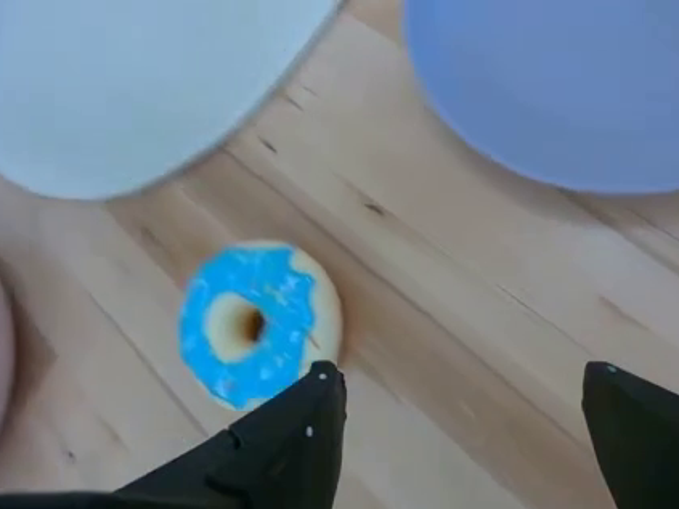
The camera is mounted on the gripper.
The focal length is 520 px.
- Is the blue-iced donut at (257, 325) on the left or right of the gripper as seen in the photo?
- Left.
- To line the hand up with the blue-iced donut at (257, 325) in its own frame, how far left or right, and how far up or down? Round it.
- Left by 0.09 m and down by 0.05 m.
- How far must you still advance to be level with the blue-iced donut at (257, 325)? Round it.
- 0.13 m.
